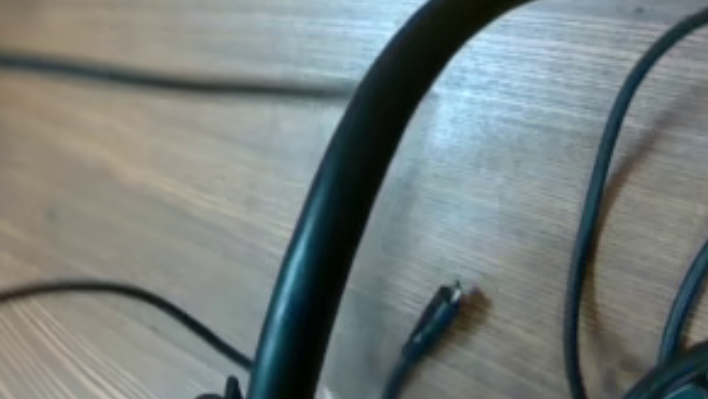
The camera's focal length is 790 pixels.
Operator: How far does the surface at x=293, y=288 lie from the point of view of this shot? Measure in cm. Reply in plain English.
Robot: The depth of the surface at x=293, y=288 is 7.2 cm.
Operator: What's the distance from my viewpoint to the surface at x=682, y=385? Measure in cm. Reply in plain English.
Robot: The surface at x=682, y=385 sits 30.8 cm from the camera.
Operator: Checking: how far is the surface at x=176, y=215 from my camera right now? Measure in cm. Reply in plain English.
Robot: Relative to the camera, the surface at x=176, y=215 sits at a depth of 50.4 cm.
